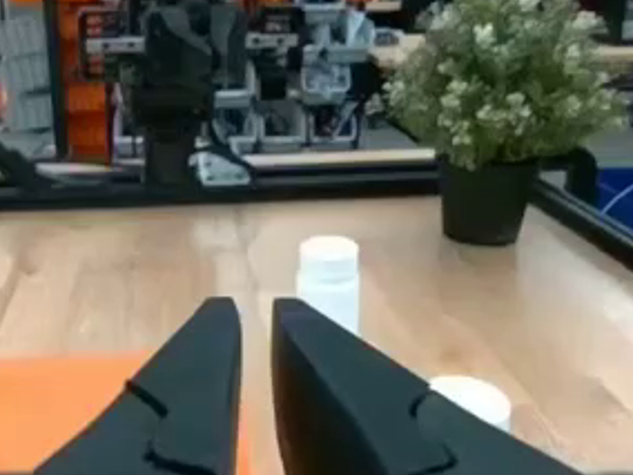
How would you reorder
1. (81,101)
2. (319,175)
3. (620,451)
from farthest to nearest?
(81,101) > (319,175) > (620,451)

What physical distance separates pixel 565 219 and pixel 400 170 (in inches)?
6.74

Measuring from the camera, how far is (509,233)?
2.133ft

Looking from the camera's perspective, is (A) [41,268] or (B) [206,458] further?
(A) [41,268]

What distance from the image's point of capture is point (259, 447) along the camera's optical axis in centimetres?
38.3

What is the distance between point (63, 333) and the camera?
479mm

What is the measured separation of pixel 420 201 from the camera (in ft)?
2.495

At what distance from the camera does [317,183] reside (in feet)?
2.499

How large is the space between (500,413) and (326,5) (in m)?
2.019

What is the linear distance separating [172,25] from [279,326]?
0.482m

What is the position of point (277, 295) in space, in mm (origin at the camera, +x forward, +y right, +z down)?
(552, -32, 43)

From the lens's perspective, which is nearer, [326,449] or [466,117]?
[326,449]

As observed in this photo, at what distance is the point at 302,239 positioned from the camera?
65.5 centimetres

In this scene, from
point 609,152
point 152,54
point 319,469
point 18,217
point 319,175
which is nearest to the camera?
point 319,469

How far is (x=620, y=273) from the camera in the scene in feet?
2.006

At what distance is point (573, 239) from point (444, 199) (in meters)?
0.117

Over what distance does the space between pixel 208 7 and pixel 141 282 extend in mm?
222

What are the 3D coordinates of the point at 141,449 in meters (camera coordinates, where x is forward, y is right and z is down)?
(0.060, -0.015, 0.018)

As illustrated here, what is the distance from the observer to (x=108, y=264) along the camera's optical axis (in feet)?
1.934

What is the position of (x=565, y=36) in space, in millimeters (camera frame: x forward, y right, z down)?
(562, 177, -148)

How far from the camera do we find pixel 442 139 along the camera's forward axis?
587mm

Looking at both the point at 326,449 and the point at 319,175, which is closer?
the point at 326,449

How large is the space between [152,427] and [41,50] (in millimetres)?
2824
